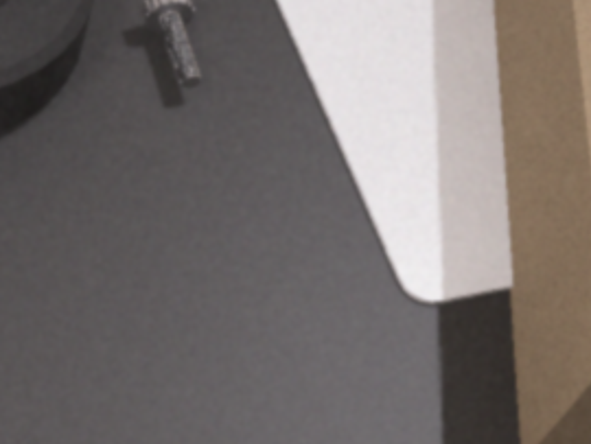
The distance from the camera to the spot at pixel (471, 375) comes out to 535 mm.
Measured from the camera, the spot at pixel (421, 375) is 530 mm away.
The distance from the camera to the bolt at (171, 22) comes out to 571 mm.
The depth at the spot at pixel (454, 228) is 565 mm.
The spot at pixel (449, 180) lies at roughly 577 mm from the camera.
In the real scene, the spot at pixel (165, 33) and the bolt at (171, 22) are separated by 5 mm, point to point.
The straight-line distance between the spot at pixel (454, 228) and the spot at pixel (449, 180) is 22 mm.
